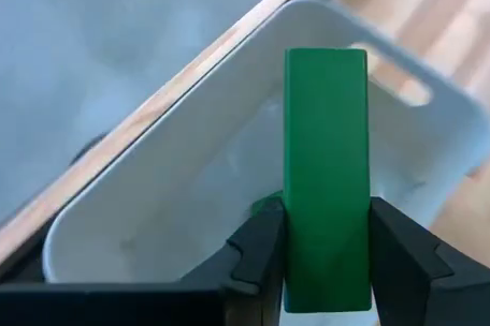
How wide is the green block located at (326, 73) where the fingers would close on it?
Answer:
2.2 cm
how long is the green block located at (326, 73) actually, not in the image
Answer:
6.9 cm
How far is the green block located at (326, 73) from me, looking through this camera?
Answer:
9.4 cm
